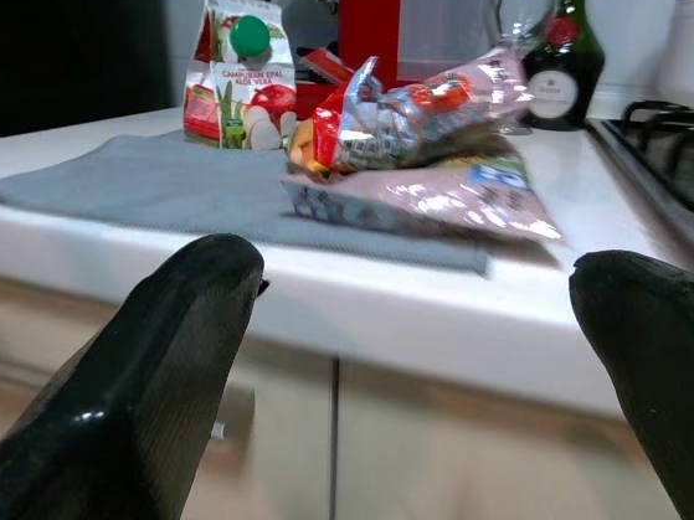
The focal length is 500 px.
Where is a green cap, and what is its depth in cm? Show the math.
Pixel: (248, 36)
Edges: (240, 17), (258, 54)
Size in pixels = sqrt((258 - 240)**2 + (54 - 17)**2) = 41 px
Physical size ~ 3.1 cm
Depth = focal length * physical size / size in pixels = 500 * 3.1 / 41 = 37.8 cm
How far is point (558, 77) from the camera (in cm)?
58.7
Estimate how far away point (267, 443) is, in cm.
27.4
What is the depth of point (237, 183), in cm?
30.7
